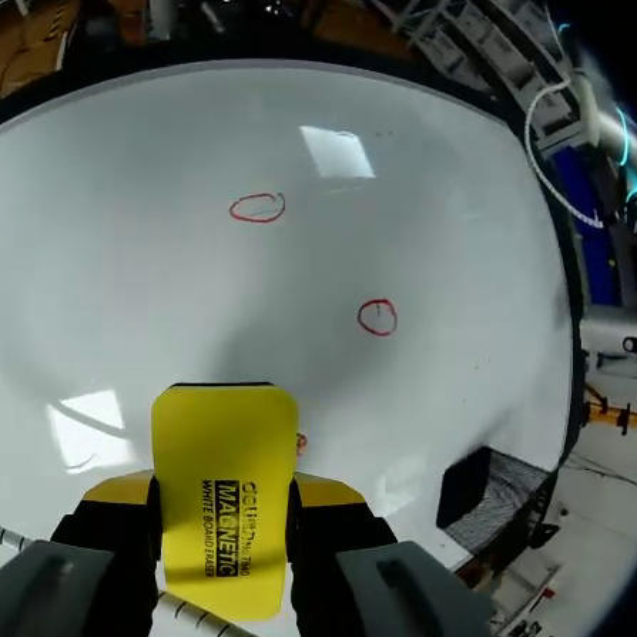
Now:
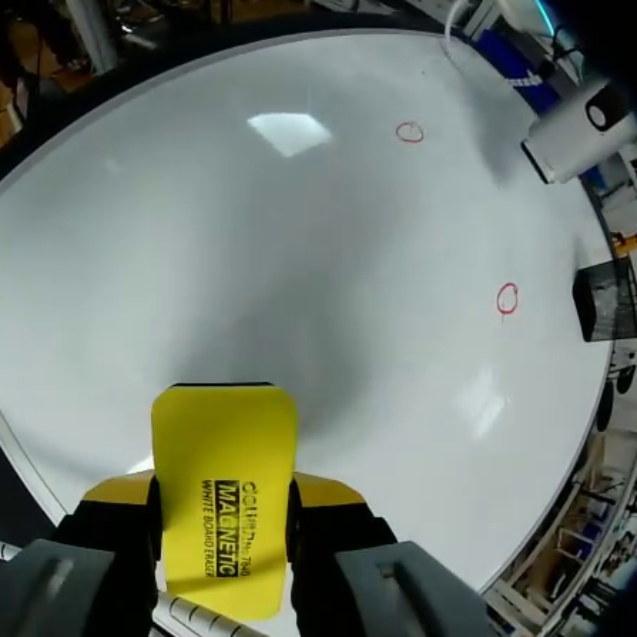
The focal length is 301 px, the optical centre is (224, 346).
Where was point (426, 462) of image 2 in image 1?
hidden
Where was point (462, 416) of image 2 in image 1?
hidden
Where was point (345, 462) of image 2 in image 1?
[23, 480]
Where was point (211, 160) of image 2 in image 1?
[21, 211]
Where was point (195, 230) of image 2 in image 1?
out of view
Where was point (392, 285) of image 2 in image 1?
[95, 375]
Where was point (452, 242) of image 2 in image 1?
[207, 359]
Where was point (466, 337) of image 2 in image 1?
hidden
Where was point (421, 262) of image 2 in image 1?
[142, 366]
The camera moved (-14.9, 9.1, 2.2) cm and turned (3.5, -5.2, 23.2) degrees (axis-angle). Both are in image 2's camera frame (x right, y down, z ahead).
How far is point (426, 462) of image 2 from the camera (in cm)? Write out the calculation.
In image 1: hidden, so can't triangulate
Estimated depth: about 15.0 cm
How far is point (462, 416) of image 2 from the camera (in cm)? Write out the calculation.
In image 1: hidden, so can't triangulate
Estimated depth: about 15.1 cm
